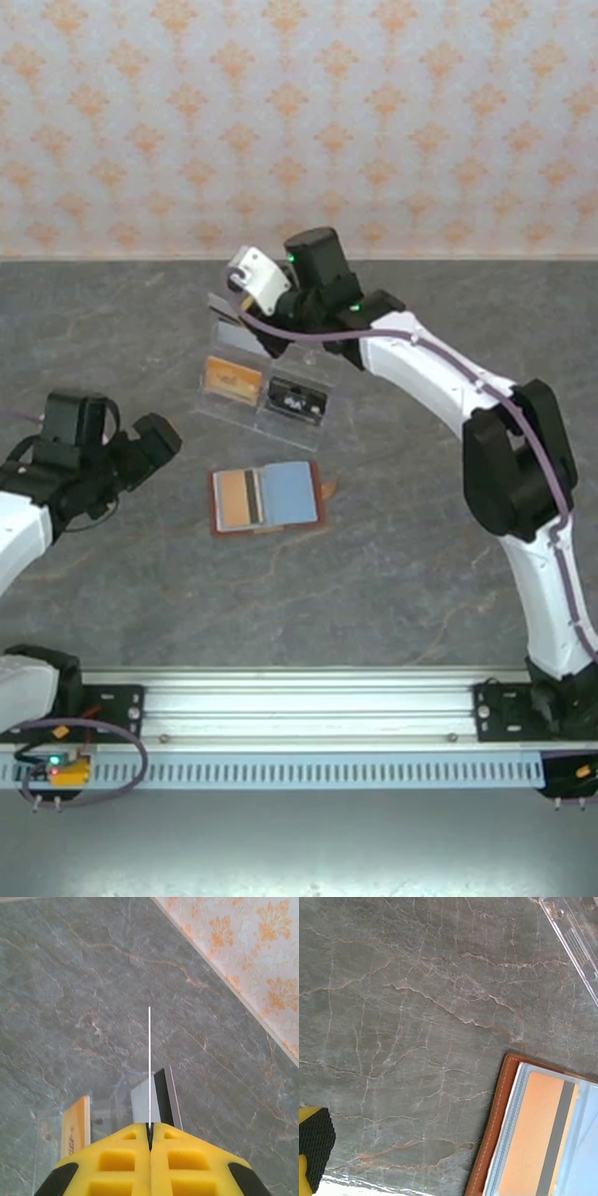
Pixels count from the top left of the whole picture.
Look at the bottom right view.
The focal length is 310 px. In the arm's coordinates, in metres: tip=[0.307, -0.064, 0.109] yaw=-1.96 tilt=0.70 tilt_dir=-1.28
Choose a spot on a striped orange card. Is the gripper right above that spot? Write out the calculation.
Striped orange card: pixel (537, 1133)
Where the gripper would land: (390, 1065)
Offset right in the image: about 0.100 m
Offset up in the image: about -0.062 m
Image right, in the arm's axes = (cos(yaw), sin(yaw)) = (cos(-1.96), sin(-1.96)) = (-0.379, -0.925)
Image up, in the arm's axes = (-sin(yaw), cos(yaw)) = (0.925, -0.379)
Move = offset right * image right + offset up * image up = 0.100 * (-0.379, -0.925) + (-0.062) * (0.925, -0.379) = (-0.095, -0.069) m
New position = tip + move = (0.307, -0.064) + (-0.095, -0.069) = (0.212, -0.133) m
Length of the move = sqrt((-0.095)^2 + (-0.069)^2) = 0.117 m
Lined up (within 0.02 m)? 0.117 >= 0.02, so no
